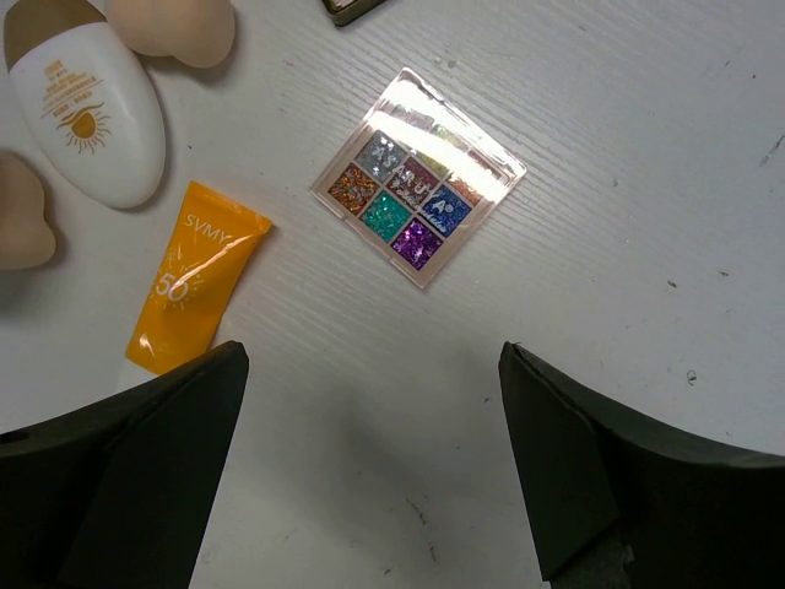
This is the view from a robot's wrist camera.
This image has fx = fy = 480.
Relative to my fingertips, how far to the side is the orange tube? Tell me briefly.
Roughly 3.3 in left.
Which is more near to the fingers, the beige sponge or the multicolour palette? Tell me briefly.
The multicolour palette.
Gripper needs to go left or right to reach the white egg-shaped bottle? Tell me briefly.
Hmm, left.
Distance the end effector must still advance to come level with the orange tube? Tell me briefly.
Around 2.5 in to go.
